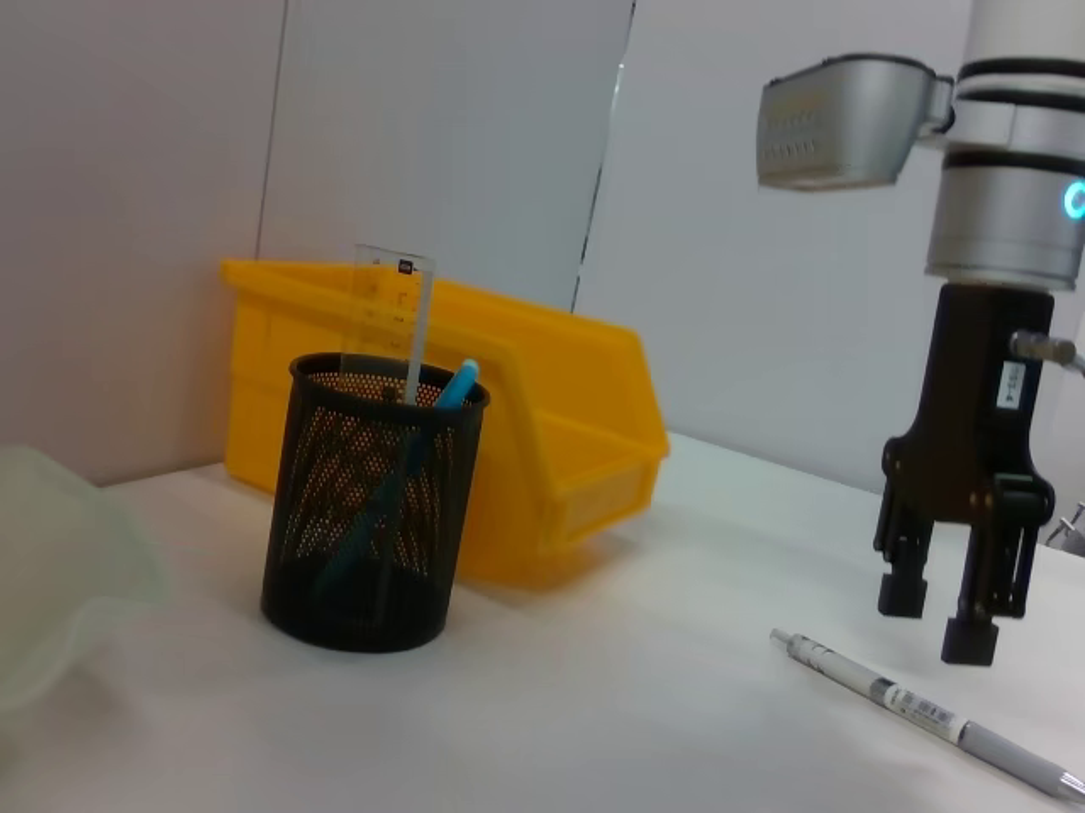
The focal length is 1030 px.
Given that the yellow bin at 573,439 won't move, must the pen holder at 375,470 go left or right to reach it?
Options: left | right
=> right
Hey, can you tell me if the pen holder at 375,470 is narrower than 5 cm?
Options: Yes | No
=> No
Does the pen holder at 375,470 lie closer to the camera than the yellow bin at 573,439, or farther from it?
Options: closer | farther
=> closer
